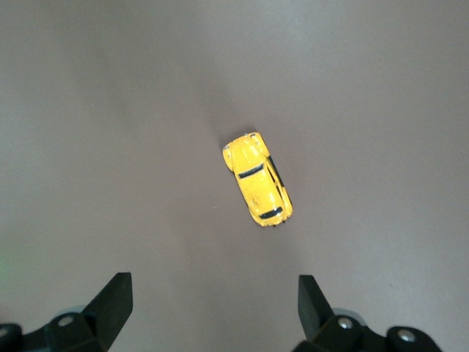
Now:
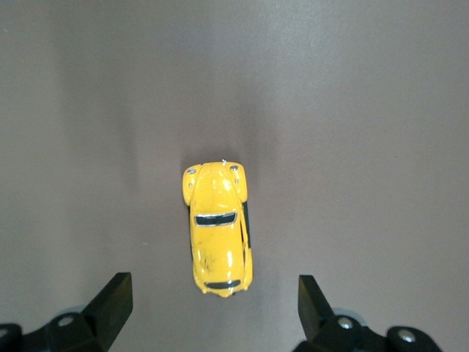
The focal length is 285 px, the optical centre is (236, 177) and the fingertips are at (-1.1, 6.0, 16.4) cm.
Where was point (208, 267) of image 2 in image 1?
[256, 203]
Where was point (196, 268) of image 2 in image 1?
[250, 209]
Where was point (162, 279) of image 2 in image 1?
[233, 226]
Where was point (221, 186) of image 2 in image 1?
[248, 150]
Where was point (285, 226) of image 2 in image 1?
[303, 167]
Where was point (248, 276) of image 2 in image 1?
[287, 204]
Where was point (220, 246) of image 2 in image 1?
[259, 187]
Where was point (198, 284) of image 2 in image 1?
[256, 219]
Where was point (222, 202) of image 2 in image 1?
[252, 160]
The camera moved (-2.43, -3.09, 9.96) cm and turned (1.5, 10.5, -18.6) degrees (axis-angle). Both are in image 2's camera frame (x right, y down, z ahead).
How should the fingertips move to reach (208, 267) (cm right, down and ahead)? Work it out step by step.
In image 1: (256, 203)
Lens distortion: small
Corrected for the turn = (256, 203) rotated by (-1.5, -10.5, 18.6) degrees = (194, 207)
Parallax in y = 207 - 267 = -60 px
Pixels from centre = 207 - 177 = 30 px
Depth = (focal length × move down - pixels from centre × move ahead) / parallax = (285 × (-3.09) - 30 × 9.96) / (-60) = (-880.65 - 298.8) / (-60) = -1179.45 / (-60) = 19.7 cm
Right of the camera = (x - centre x) × depth / focal length = (208 - 236) × 19.7 / 285 = -1.9 cm
Down from the camera = (y - centre y) × depth / focal length = (267 - 177) × 19.7 / 285 = 6.2 cm
From the fingertips = (right, down, depth) - fingertips = (-1.9, 6.2, 19.7) - (-1.1, 6.0, 16.4) = (-0.8, 0.2, 3.3) cm
Would the fingertips close on that exact spot? no
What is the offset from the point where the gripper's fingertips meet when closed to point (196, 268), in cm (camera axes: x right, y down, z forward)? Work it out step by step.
In image 1: (250, 209)
Lens distortion: small
Corrected for the turn = (250, 209) rotated by (-1.5, -10.5, 18.6) degrees = (186, 211)
Parallax in y = 211 - 268 = -57 px
Pixels from centre = 211 - 177 = 34 px
Depth = (focal length × move down - pixels from centre × move ahead) / parallax = (285 × (-3.09) - 34 × 9.96) / (-57) = (-880.65 - 338.64) / (-57) = -1219.29 / (-57) = 21.4 cm
Right of the camera = (x - centre x) × depth / focal length = (196 - 236) × 21.4 / 285 = -3.0 cm
Down from the camera = (y - centre y) × depth / focal length = (268 - 177) × 21.4 / 285 = 6.8 cm
From the fingertips = (right, down, depth) - fingertips = (-3.0, 6.8, 21.4) - (-1.1, 6.0, 16.4) = (-1.9, 0.8, 5.0) cm
Would the fingertips close on that exact spot? no
